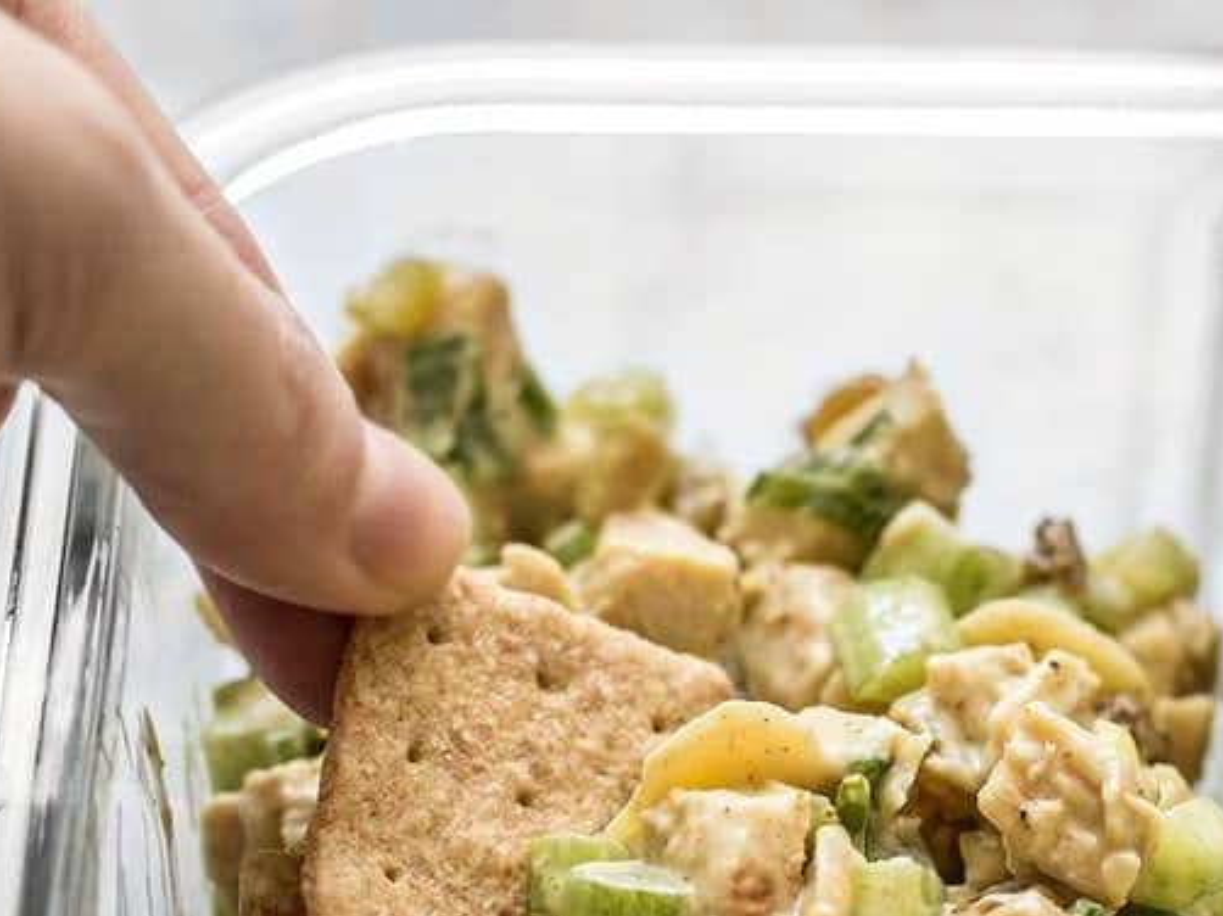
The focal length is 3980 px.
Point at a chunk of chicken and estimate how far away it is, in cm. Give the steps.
Position in the image: (985, 712)
Opposite edges: (919, 771), (1075, 656)
Span in pixels = sqrt((1075 - 919)**2 + (771 - 656)**2) = 194 px
Actual span ~ 2.0 cm
Depth = focal length * actual span / span in pixels = 3980 * 2.0 / 194 = 41.0 cm
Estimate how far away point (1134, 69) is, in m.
0.475
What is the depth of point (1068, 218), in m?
0.488
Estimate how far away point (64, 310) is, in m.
0.337
